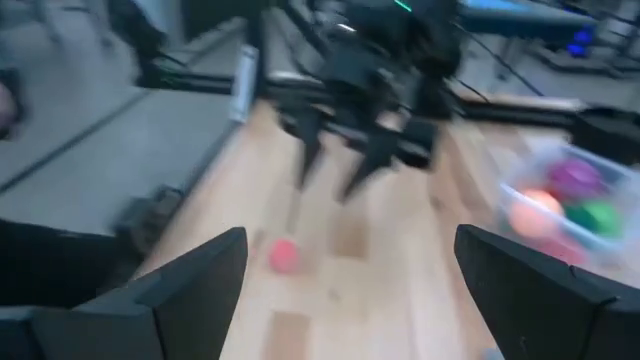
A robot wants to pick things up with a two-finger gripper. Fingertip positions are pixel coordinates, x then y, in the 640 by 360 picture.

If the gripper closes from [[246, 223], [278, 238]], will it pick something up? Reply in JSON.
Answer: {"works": false, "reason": "misses"}

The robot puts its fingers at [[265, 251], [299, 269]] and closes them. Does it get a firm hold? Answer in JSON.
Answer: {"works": true}

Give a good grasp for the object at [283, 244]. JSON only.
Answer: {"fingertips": [[267, 251], [299, 267]]}

